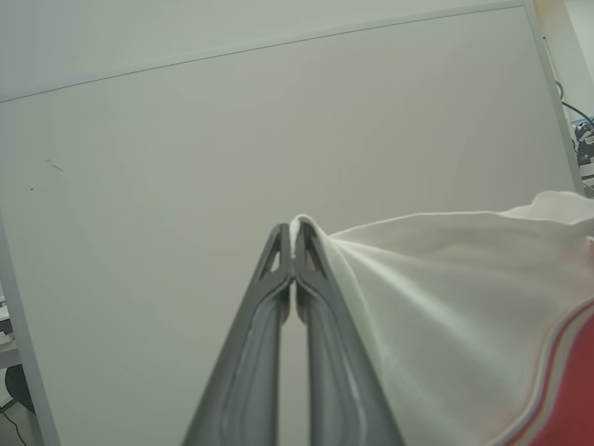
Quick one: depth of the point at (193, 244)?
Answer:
56.9cm
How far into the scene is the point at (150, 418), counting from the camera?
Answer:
55.7cm
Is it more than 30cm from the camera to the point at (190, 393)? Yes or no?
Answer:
yes
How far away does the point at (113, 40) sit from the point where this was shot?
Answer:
55.1cm
